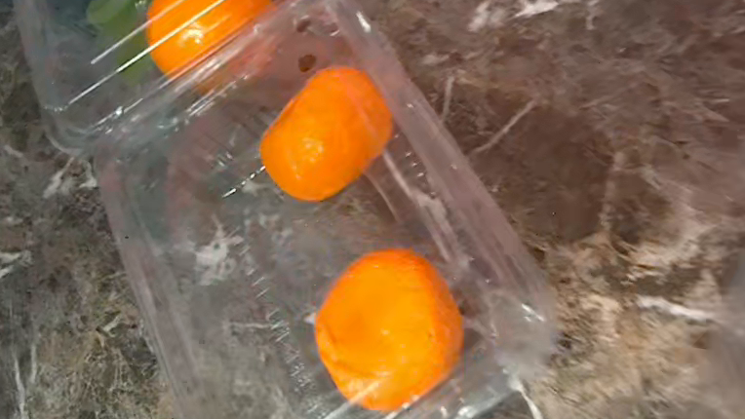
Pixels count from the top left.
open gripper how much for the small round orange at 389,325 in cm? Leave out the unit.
5.3
